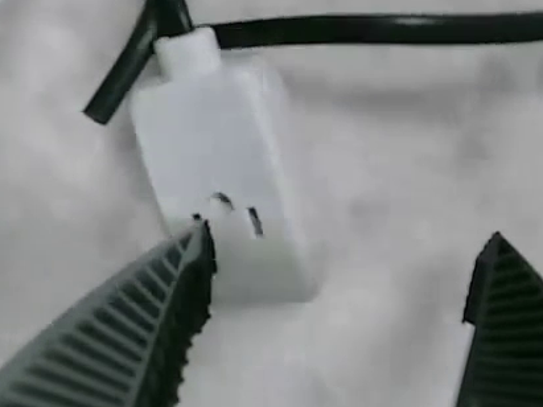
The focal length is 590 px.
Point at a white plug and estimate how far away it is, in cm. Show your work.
Location: (213, 134)
Edges: (152, 184), (292, 156)
Size in the image = √((292 - 152)² + (184 - 156)²) = 143 px
True size ≈ 3.2 cm
Depth = focal length × true size / size in the image = 590 × 3.2 / 143 = 13.2 cm
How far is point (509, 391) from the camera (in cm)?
8.6
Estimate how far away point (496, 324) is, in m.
0.10
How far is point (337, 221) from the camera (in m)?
0.14
